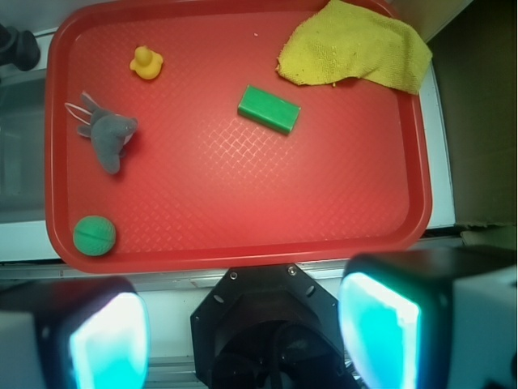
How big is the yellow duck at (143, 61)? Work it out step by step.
True size ≈ 2.9 cm
Opposite edges: (134, 56), (160, 71)
Size in pixels = √((160 − 134)² + (71 − 56)²) = 30 px
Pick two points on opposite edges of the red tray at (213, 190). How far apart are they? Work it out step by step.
True size ≈ 40.9 cm
Opposite edges: (46, 139), (423, 125)
Size in pixels = √((423 − 46)² + (139 − 125)²) = 377 px
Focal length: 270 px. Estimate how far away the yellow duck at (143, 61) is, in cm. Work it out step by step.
Depth = focal length × true size / size in pixels = 270 × 2.9 / 30 = 26.1 cm
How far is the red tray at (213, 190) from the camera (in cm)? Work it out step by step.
Depth = focal length × true size / size in pixels = 270 × 40.9 / 377 = 29.3 cm
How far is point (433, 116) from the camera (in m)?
0.298
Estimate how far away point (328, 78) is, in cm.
28.8
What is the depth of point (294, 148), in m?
0.287
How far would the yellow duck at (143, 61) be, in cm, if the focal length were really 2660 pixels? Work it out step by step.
Depth = focal length × true size / size in pixels = 2660 × 2.9 / 30 = 257.1 cm
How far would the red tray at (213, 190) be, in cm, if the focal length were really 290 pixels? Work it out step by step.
Depth = focal length × true size / size in pixels = 290 × 40.9 / 377 = 31.5 cm
